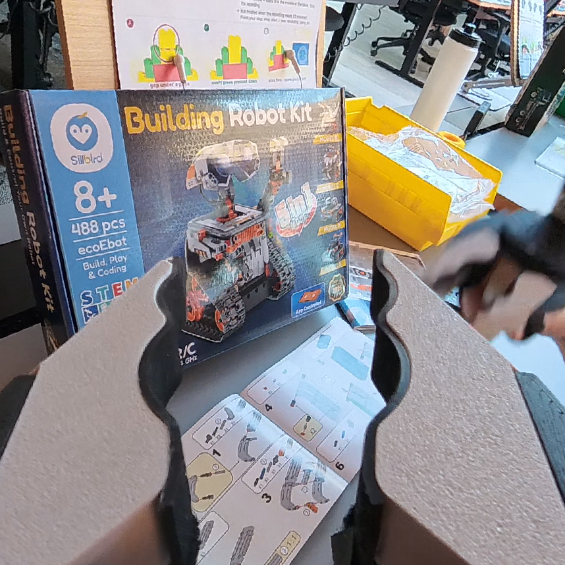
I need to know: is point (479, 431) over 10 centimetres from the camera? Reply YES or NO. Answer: NO
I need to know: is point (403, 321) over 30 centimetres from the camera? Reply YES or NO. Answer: NO
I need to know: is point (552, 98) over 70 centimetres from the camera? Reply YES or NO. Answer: YES
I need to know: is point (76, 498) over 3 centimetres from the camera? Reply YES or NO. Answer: YES
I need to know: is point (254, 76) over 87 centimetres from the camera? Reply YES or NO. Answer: NO
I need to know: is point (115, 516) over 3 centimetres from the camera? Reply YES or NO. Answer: YES
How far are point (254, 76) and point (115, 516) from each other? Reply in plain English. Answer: It comes to 55.6 centimetres.
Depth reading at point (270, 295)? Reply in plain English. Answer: That's 51.1 centimetres.
